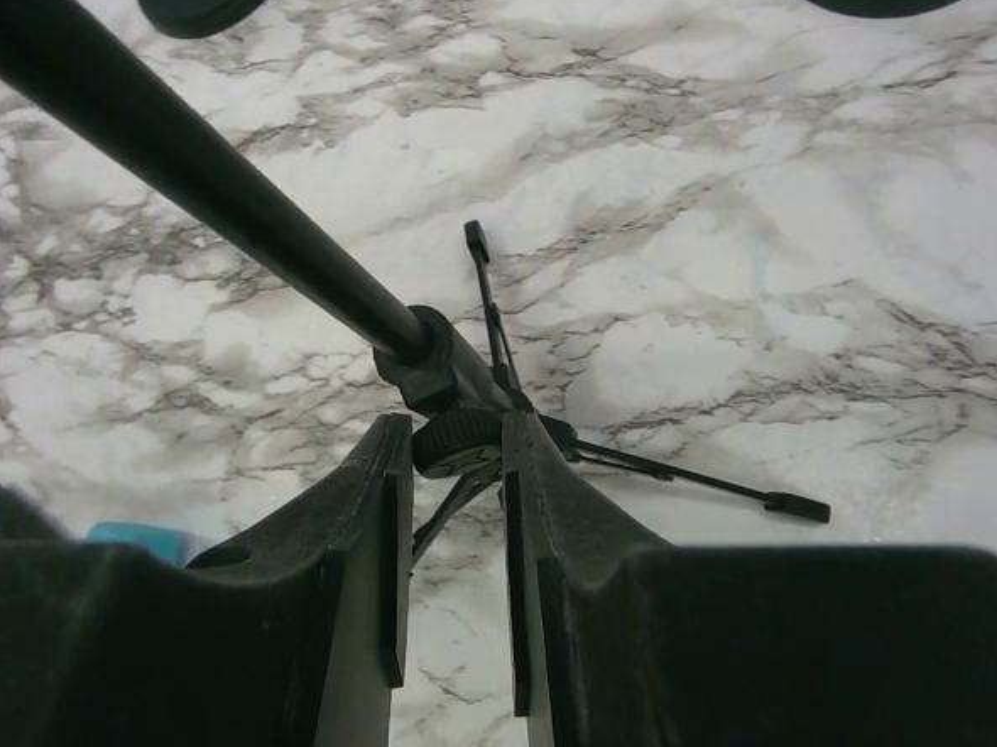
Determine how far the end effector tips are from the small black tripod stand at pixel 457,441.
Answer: 0.007m
